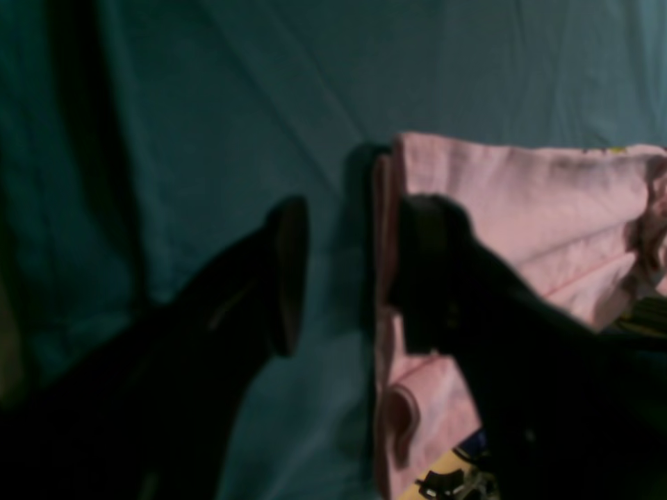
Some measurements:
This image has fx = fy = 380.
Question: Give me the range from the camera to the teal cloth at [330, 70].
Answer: 16.1cm

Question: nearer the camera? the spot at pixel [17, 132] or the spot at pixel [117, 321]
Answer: the spot at pixel [17, 132]

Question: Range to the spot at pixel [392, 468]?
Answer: 21.9cm

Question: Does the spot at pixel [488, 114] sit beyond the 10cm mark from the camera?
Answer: yes

